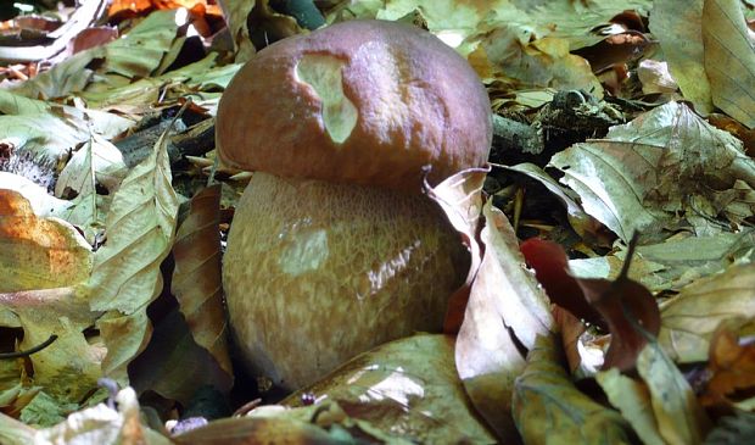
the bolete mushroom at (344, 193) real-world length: 0.099 m
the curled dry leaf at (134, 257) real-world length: 0.072 m
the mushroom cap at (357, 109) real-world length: 0.069 m
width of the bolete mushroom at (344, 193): 0.067 m
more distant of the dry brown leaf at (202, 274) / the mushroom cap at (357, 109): the dry brown leaf
